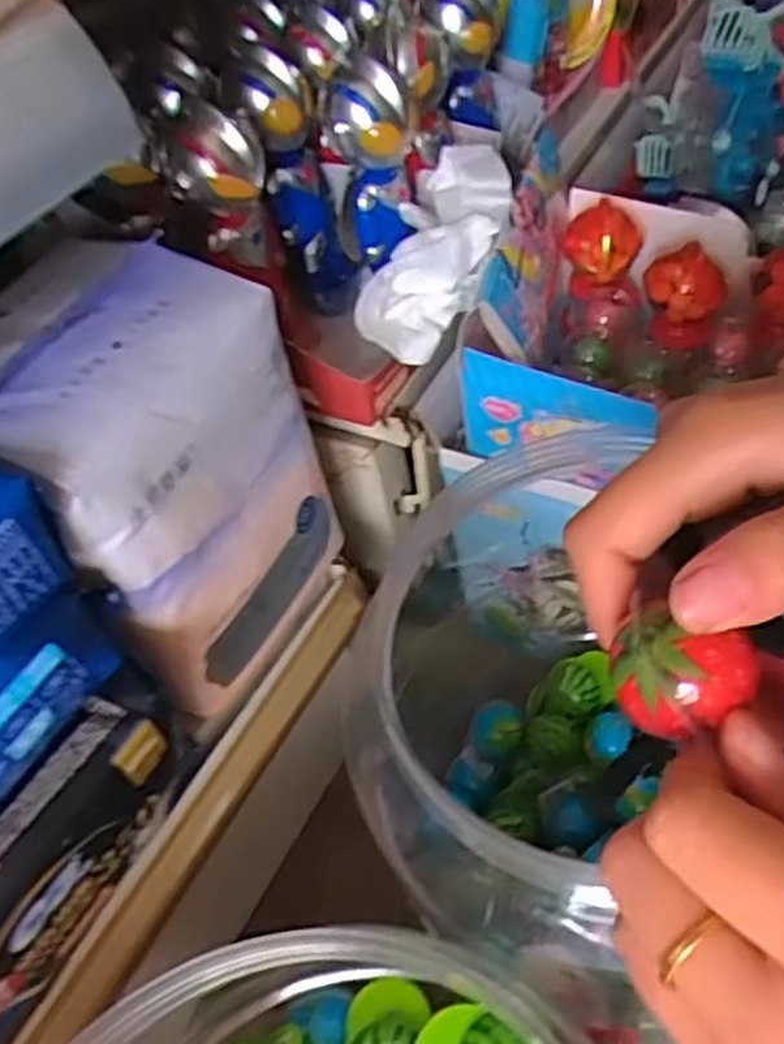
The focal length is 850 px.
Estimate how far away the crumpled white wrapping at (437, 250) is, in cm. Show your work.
Opposite edges: (495, 149), (384, 351)
Physical size ≈ 11.9 cm
Size in the image = sqrt((495 - 384)^2 + (351 - 149)^2) = 230 px
Distance = focal length * physical size / size in the image = 850 * 11.9 / 230 = 44.0 cm
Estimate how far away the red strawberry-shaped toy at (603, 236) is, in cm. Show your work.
Opposite edges: (622, 207), (579, 275)
Physical size ≈ 4.5 cm
Size in the image = sqrt((622 - 579)^2 + (275 - 207)^2) = 80 px
Distance = focal length * physical size / size in the image = 850 * 4.5 / 80 = 47.8 cm
